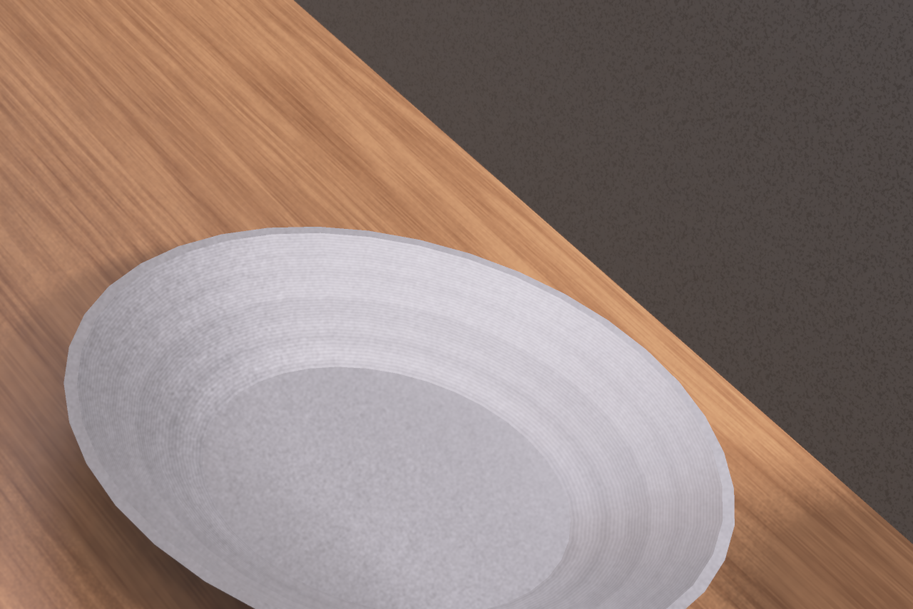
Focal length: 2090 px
real distance pixel (618, 449) to the plate @ (393, 431) = 0.057 metres
pixel (225, 224) z-depth = 0.592 metres
camera range to pixel (180, 250) = 0.532 metres
